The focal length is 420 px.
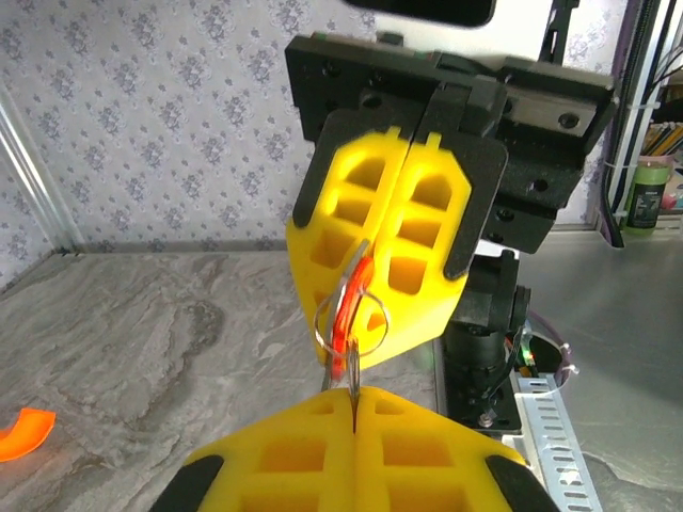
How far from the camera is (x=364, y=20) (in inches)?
23.48

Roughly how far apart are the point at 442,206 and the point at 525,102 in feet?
0.147

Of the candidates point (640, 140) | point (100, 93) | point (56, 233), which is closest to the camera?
point (640, 140)

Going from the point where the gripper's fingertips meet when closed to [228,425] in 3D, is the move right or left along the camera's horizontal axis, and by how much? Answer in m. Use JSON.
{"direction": "left", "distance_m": 0.128}

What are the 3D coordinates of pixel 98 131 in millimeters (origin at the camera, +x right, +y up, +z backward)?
(-442, 223, -738)

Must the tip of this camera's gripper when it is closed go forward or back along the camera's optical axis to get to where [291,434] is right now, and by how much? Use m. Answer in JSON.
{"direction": "back", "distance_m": 0.022}

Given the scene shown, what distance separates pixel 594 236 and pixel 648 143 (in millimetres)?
160

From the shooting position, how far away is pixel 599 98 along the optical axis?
120mm

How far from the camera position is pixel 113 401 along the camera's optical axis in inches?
19.20

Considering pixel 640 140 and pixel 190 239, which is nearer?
pixel 640 140

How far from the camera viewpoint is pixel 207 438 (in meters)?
0.435

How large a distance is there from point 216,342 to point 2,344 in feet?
1.057

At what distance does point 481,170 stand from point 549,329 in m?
0.470

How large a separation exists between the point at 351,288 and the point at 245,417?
410 mm

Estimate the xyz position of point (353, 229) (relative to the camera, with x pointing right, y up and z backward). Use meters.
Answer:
(0.002, 0.007, -0.112)

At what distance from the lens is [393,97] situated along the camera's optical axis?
12.6 cm

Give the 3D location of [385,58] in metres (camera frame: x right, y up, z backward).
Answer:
(0.012, 0.061, -0.127)

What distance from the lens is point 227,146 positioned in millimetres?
726

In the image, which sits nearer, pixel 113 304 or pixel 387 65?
pixel 387 65

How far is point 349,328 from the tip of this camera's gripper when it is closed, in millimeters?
19

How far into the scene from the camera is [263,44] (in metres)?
0.630

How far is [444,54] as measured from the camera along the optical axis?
0.132 meters

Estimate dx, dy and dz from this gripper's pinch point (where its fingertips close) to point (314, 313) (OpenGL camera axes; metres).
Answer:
(-0.010, 0.020, -0.016)

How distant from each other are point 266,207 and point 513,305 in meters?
0.519

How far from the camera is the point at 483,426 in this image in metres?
0.409

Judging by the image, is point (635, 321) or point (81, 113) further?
point (81, 113)

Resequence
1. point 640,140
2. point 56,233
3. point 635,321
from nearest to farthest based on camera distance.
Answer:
point 635,321 < point 640,140 < point 56,233
